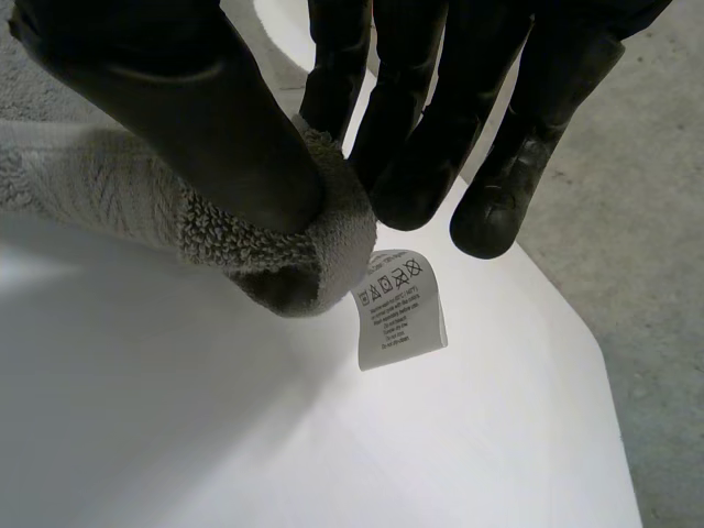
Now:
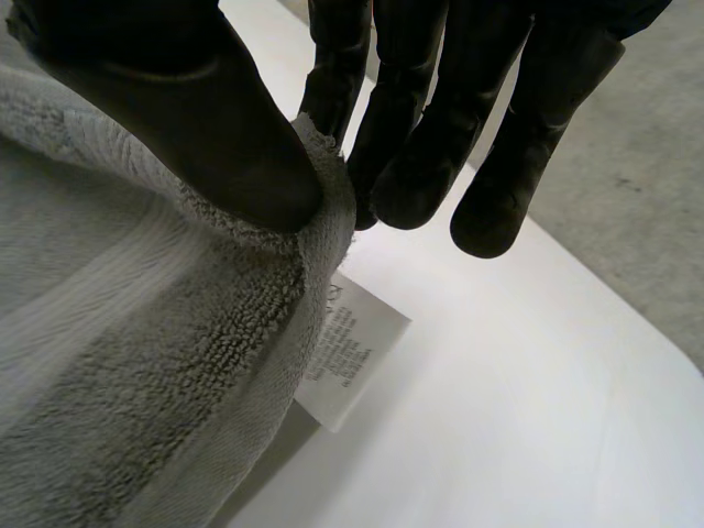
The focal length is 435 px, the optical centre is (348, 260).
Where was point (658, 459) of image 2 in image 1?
[580, 391]
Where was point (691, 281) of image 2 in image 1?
[598, 262]
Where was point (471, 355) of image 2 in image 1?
[460, 292]
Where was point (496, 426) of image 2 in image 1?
[486, 347]
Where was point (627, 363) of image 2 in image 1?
[554, 322]
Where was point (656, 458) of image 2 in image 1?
[578, 390]
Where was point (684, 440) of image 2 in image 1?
[591, 382]
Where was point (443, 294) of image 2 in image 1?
[433, 240]
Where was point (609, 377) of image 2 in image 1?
[545, 329]
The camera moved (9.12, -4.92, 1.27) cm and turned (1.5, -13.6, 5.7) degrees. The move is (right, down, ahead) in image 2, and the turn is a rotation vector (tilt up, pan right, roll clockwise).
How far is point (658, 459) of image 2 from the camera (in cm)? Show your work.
In image 1: (580, 391)
Lens distortion: small
With the camera's turn undone = (580, 391) rotated by (-1.5, 13.6, -5.7) degrees = (754, 395)
Disparity in x = 754 - 658 = 96 px
Pixels from centre = 754 - 348 = 406 px
Depth = (focal length * move right - pixels from centre * move ahead) / disparity = (435 * 9.12 - 406 * 1.27) / 96 = (3967.2 - 515.62) / 96 = 3451.58 / 96 = 36.0 cm
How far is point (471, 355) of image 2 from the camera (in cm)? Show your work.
In image 1: (460, 292)
Lens distortion: small
With the camera's turn undone = (460, 292) rotated by (-1.5, 13.6, -5.7) degrees = (584, 289)
Disparity in x = 584 - 471 = 113 px
Pixels from centre = 584 - 348 = 236 px
Depth = (focal length * move right - pixels from centre * move ahead) / disparity = (435 * 9.12 - 236 * 1.27) / 113 = (3967.2 - 299.72) / 113 = 3667.48 / 113 = 32.5 cm
